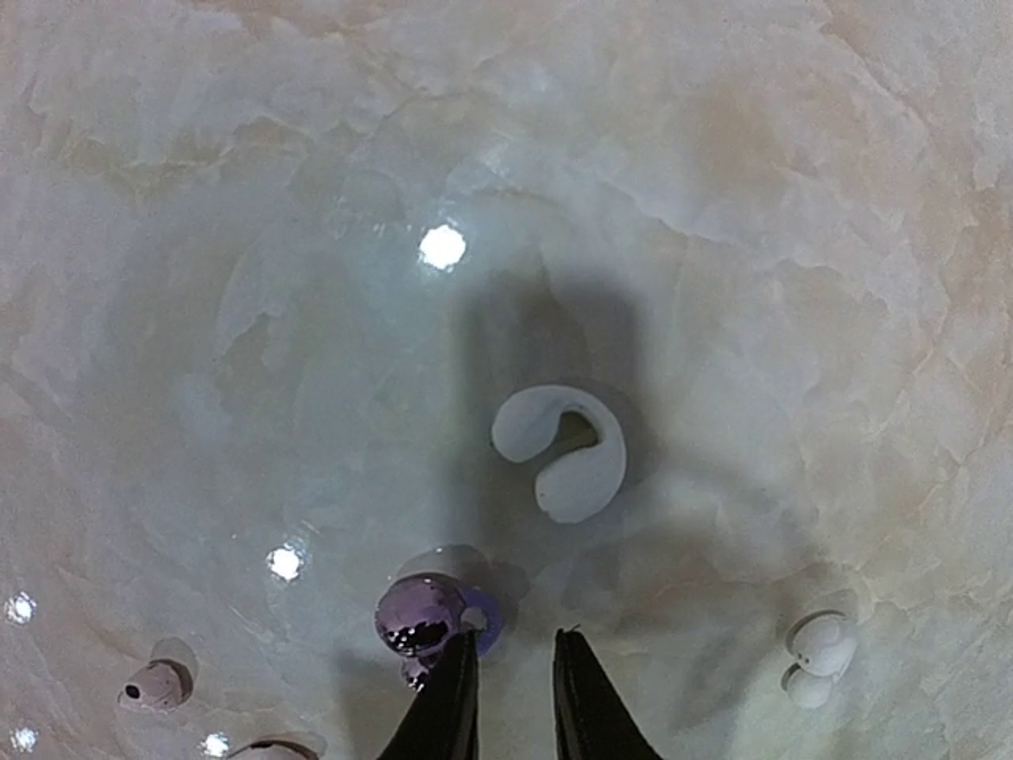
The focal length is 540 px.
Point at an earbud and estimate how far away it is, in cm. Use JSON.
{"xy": [581, 482], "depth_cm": 10.2}
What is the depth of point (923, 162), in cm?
10.6
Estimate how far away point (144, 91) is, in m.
0.098
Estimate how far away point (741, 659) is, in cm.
11.9
